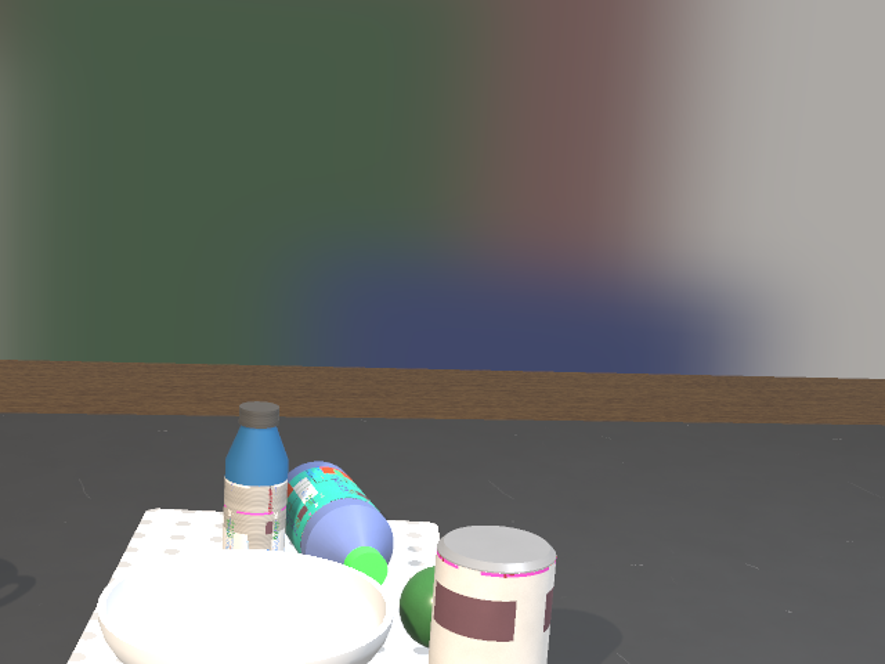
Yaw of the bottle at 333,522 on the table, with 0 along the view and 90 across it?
Approx. 20 degrees.
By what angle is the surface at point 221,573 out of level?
Approx. 65 degrees.
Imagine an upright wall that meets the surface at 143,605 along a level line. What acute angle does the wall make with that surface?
Approx. 38 degrees.
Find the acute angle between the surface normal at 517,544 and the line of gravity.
Approx. 0 degrees.
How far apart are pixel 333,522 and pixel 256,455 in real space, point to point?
Approx. 0.076 m.
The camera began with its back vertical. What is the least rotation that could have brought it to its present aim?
Approx. 11 degrees.
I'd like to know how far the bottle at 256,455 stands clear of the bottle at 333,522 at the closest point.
Approx. 0.007 m.
